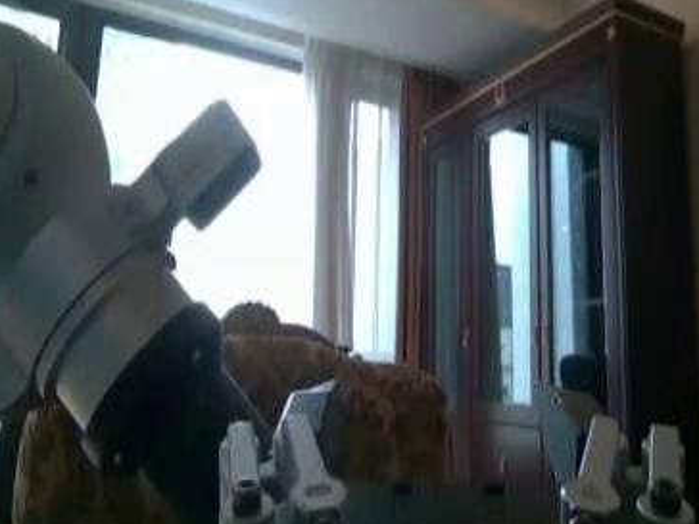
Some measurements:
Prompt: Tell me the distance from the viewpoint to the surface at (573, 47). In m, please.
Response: 2.56 meters

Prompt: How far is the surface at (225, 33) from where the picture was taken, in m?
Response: 3.74 meters

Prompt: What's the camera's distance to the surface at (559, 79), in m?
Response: 2.65 meters

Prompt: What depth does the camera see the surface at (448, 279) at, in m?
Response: 3.47 meters

